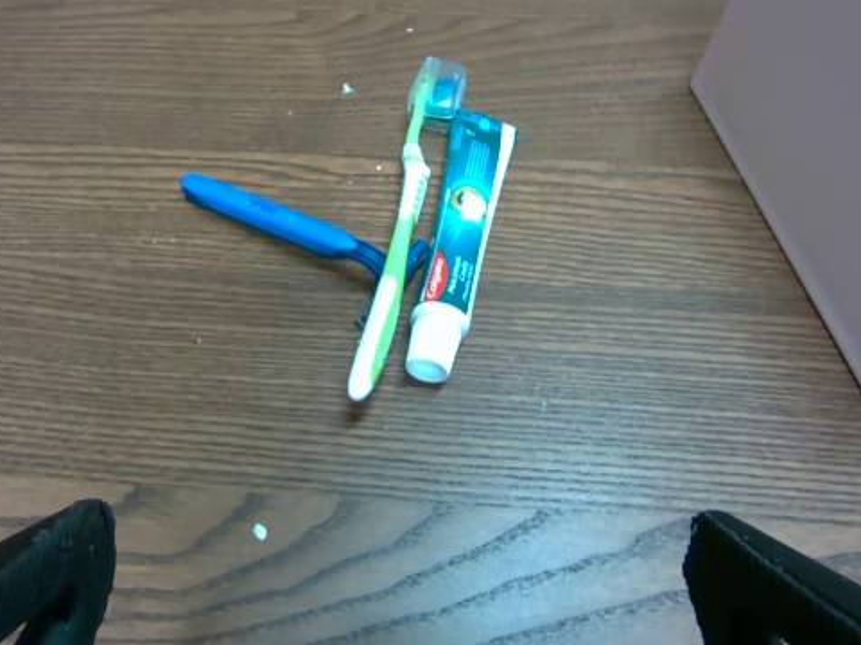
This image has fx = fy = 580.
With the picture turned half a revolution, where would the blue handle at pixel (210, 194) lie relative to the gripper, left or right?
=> right
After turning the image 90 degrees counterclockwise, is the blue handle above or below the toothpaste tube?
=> below
